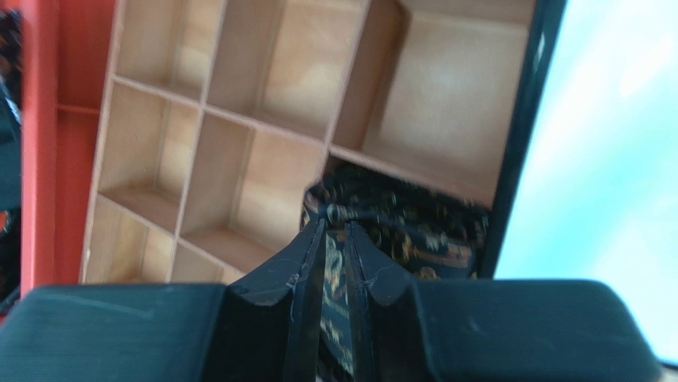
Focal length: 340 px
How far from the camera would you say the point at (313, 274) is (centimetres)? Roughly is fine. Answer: Roughly 10 cm
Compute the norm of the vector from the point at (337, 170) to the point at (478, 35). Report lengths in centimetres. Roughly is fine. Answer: Roughly 10 cm
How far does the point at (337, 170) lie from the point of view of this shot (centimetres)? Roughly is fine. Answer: Roughly 18 cm
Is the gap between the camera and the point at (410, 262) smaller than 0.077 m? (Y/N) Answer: N
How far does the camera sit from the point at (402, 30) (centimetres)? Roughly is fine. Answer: Roughly 19 cm
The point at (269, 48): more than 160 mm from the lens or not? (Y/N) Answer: Y
